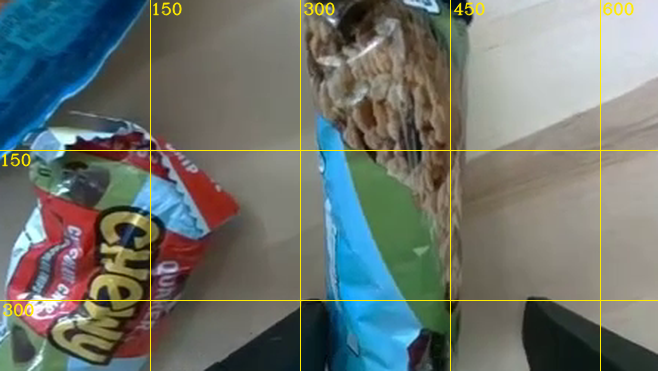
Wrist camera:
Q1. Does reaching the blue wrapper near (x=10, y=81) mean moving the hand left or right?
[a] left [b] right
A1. [a] left

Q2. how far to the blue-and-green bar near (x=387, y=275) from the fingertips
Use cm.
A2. 3 centimeters

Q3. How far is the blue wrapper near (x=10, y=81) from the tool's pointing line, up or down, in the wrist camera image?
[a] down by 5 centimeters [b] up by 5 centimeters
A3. [b] up by 5 centimeters

